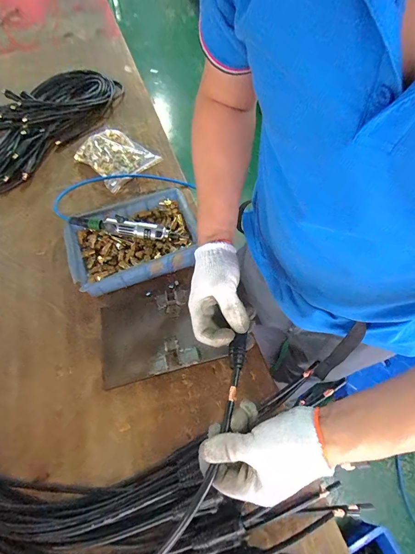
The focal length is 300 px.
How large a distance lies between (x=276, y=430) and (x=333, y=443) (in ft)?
0.180

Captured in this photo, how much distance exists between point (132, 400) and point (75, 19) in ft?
6.184

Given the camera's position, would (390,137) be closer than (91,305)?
Yes

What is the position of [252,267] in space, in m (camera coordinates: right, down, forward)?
(0.094, -0.020, 0.628)

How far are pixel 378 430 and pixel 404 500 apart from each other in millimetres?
1232

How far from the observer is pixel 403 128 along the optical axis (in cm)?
20.4

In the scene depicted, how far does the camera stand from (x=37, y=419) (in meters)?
0.589

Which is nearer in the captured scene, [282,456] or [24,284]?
[282,456]

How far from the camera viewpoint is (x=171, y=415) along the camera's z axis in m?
0.582

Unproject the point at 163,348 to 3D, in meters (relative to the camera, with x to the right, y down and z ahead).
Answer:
(-0.092, 0.150, 0.636)

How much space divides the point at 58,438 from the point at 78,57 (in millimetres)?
1540

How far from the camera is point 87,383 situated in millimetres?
621

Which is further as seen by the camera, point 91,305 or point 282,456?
point 91,305

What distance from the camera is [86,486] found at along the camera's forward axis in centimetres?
53.1

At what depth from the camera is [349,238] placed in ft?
1.004

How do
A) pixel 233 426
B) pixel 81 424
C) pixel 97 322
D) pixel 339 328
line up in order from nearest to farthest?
1. pixel 233 426
2. pixel 339 328
3. pixel 81 424
4. pixel 97 322

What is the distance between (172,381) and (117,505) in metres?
0.215

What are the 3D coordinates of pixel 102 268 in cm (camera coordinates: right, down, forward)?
(-25.1, -2.1, 72.4)

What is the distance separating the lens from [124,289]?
72.1 cm

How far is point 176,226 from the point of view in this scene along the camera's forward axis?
0.760 metres

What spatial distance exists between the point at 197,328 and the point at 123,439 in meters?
0.322

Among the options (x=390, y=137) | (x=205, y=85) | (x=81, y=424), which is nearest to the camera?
(x=390, y=137)

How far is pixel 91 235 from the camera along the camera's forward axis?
0.752 meters
